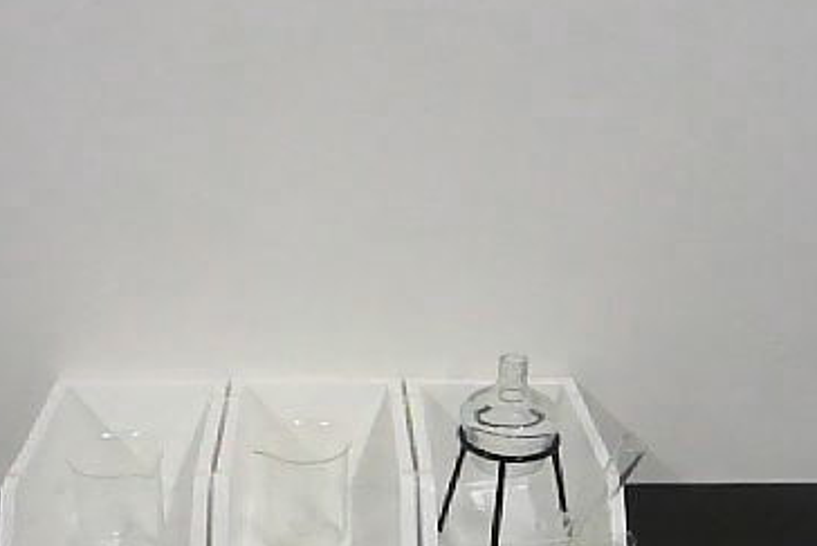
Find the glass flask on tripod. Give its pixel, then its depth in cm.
(508, 430), 88.5 cm
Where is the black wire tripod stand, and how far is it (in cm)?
(499, 459), 86.0 cm
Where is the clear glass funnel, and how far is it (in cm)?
(598, 459), 88.8 cm
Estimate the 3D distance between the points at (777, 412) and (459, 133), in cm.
40.6
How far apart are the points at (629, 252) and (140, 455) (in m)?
0.470
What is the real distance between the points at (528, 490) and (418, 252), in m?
0.246
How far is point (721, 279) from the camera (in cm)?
97.5
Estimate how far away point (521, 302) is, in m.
0.974
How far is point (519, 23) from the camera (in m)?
0.881
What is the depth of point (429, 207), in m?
0.941
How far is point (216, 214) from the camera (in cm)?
94.0
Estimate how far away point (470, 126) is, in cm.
91.2
